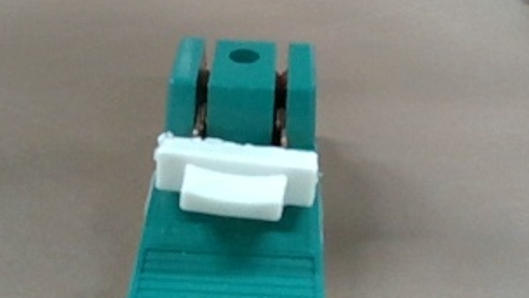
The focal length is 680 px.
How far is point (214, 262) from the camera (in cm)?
15.5
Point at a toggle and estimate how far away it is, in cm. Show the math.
Pixel: (237, 178)
Edge pixels: (156, 169), (315, 189)
Size in the image = √((315 - 156)² + (189 - 169)²) = 160 px
Actual size ≈ 3.7 cm
Distance from the camera = focal length × actual size / size in the image = 680 × 3.7 / 160 = 15.7 cm
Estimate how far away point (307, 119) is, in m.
0.185
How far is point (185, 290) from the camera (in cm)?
14.8
